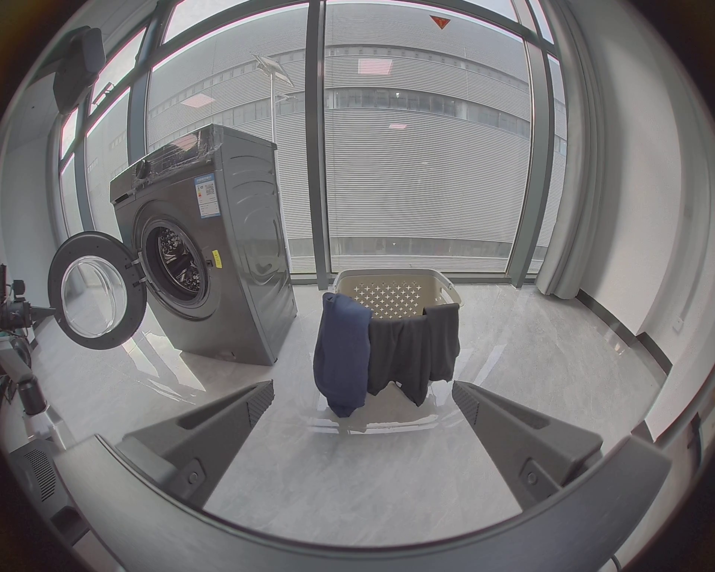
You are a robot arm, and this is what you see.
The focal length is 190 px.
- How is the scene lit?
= Daylight through large windows
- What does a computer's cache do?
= It keeps frequently used data close at hand so it can be accessed faster.
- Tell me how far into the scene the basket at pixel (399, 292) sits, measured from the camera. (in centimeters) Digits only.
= 75.1
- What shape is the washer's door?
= Round, like a ring
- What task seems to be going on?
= Loading laundry into a washing machine
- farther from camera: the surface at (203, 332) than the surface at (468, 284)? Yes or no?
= no
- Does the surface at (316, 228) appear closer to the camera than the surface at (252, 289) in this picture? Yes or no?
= no
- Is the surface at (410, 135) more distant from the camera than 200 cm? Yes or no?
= no
